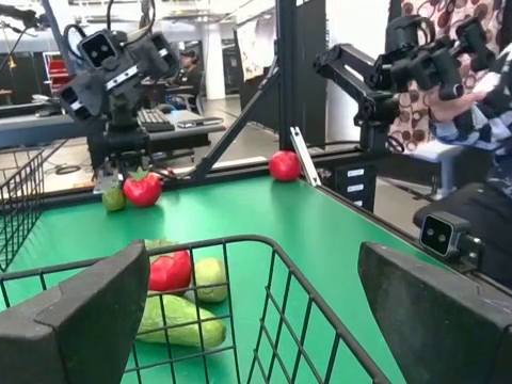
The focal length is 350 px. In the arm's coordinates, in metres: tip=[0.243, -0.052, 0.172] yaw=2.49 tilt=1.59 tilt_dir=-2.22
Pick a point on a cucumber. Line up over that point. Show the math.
Cucumber: at (180, 308)
Going straight down, the gripper lands: below the image
Gap right in the image ≈ -0.062 m
Gap up in the image ≈ 0.174 m
Image right, in the arm's axes = (cos(yaw), sin(yaw)) = (cos(2.49), sin(2.49)) = (-0.795, 0.606)
Image up, in the arm's axes = (-sin(yaw), cos(yaw)) = (-0.606, -0.795)
Move = gap right × image right + gap up × image up = -0.062 × (-0.795, 0.606) + 0.174 × (-0.606, -0.795) = (-0.056, -0.176) m
New position = tip + move = (0.243, -0.052) + (-0.056, -0.176) = (0.187, -0.228) m
Length of the move = √((-0.056)² + (-0.176)²) = 0.185 m
Lined up already (within 0.02 m)? 0.185 ≥ 0.02, so no
